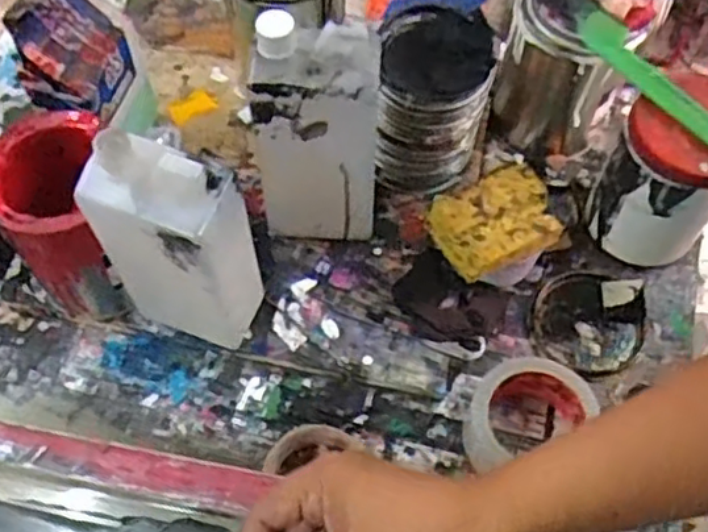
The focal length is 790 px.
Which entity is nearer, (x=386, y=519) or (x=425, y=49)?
(x=386, y=519)

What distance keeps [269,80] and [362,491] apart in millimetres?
300

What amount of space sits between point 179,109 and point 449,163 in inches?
10.85

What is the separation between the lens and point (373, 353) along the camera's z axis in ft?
2.19

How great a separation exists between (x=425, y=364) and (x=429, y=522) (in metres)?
0.29

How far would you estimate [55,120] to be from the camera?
611 mm

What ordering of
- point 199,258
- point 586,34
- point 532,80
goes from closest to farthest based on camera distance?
point 199,258, point 586,34, point 532,80

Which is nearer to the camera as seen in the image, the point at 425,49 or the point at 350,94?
the point at 350,94

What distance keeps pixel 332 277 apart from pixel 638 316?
10.80 inches

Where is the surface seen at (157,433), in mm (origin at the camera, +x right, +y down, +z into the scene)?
(-165, 141, 650)

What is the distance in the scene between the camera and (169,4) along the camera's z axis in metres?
0.86

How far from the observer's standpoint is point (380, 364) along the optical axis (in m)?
0.66

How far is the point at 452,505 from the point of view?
386mm

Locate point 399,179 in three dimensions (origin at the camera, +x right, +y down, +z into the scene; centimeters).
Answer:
(4.2, -8.0, 74.0)

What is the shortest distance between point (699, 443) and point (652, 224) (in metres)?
0.33

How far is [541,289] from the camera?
2.324 feet

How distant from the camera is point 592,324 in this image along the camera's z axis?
695 mm

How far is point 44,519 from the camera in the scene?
1.934 ft

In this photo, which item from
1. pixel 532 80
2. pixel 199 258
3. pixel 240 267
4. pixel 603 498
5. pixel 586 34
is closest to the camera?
pixel 603 498

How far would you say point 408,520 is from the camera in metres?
0.39

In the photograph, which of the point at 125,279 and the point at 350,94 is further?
the point at 125,279

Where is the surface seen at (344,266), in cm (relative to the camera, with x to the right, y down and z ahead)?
(-0.9, 0.1, 70.5)

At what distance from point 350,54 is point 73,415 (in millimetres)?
374
